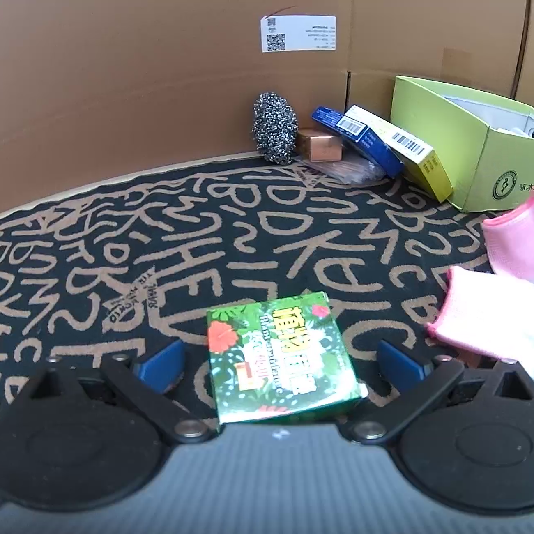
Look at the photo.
Centring the open lime-green carton seen at (484, 151) horizontally in the frame: does it need to travel right or left?
Answer: left
The open lime-green carton seen at (484, 151) is where the copper-coloured block seen at (320, 146) has to end up. Which way does it move, left or right?
Answer: right
Which horizontal direction does the yellow box seen at (410, 154) take toward the white label in this image, right or left?
Answer: left
So to get the green floral box seen at (279, 355) to the blue box seen at (355, 136), are we moving it closer to the camera or farther from the camera?
Answer: farther
The open lime-green carton seen at (484, 151) is the target. Does the green floral box seen at (279, 355) need to go farther from the camera or closer to it to reach it? Answer with one word.
Answer: farther
If the robot picked up the green floral box seen at (279, 355) and set it down at the copper-coloured block seen at (320, 146), would the object move farther from the camera or closer to the camera?
Answer: farther
For the steel scourer, the stationary target, which direction must the yellow box seen at (410, 154) be moved horizontally in the image?
Answer: left
Look at the steel scourer. Is the green floral box seen at (279, 355) closer to the camera than that, or farther?
Answer: closer
